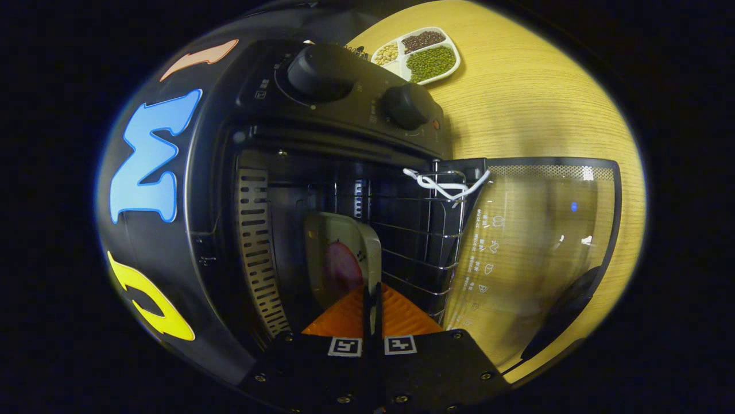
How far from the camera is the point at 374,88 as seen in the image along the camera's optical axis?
88 millimetres

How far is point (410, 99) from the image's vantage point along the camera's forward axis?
0.292 ft

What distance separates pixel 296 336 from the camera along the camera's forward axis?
0.196ft

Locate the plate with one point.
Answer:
(339,259)

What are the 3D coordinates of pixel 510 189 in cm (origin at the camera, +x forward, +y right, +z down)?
(10.5, 10.3, -1.8)

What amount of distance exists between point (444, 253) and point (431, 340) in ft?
0.227

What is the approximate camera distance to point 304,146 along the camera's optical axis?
0.250ft

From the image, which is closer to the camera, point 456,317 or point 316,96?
point 316,96

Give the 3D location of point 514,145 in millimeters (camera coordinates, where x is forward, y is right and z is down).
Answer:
(110, 123, -63)

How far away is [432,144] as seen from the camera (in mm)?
126

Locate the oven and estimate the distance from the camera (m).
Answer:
(321,115), 0.071 m

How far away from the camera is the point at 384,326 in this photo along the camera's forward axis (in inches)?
3.12

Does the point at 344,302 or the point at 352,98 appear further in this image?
the point at 344,302

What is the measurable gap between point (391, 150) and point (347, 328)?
0.118 meters

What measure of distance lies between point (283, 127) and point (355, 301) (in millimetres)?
124

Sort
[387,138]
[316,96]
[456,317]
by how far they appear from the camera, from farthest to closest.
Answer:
[456,317]
[387,138]
[316,96]

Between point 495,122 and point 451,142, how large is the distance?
0.054 m

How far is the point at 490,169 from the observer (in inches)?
3.95

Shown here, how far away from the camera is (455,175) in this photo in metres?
0.111
